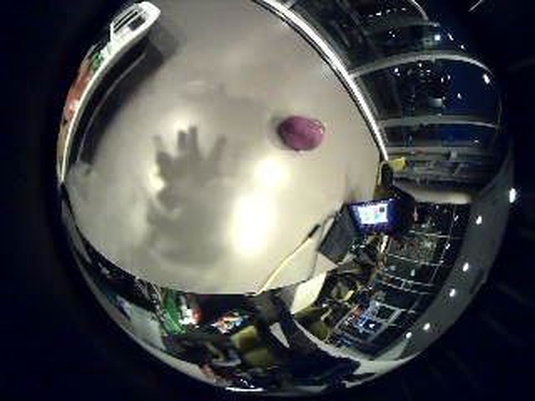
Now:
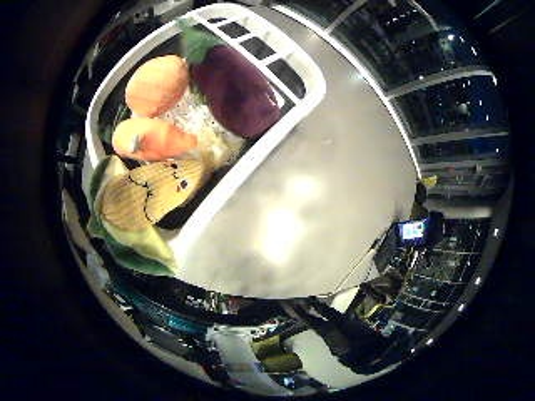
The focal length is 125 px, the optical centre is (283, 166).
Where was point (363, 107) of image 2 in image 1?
[283, 52]
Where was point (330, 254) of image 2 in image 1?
[220, 243]
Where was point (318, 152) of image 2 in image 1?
[181, 96]
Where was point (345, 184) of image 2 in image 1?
[230, 140]
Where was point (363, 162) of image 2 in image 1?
[273, 114]
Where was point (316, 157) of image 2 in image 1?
[178, 102]
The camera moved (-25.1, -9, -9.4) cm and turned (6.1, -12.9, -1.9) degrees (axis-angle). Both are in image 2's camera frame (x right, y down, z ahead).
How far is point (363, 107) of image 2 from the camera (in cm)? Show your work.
In image 1: (283, 52)
Lens distortion: too large to triangulate
Depth ~ 44.4 cm
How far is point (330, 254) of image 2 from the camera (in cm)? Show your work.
In image 1: (220, 243)
Lens distortion: too large to triangulate
Depth ~ 34.3 cm
